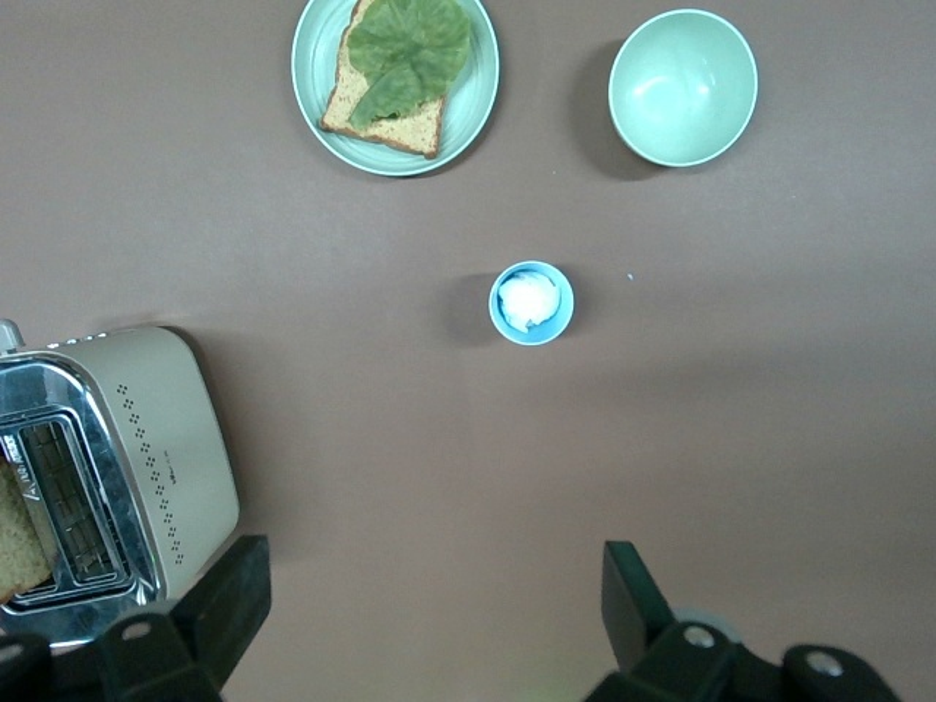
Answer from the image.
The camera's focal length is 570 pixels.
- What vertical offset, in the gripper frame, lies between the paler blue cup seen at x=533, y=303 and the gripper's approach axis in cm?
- 8.0 cm up
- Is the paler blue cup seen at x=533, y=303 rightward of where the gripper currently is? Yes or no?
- yes
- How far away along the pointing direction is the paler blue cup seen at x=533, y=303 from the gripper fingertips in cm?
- 40.0 cm
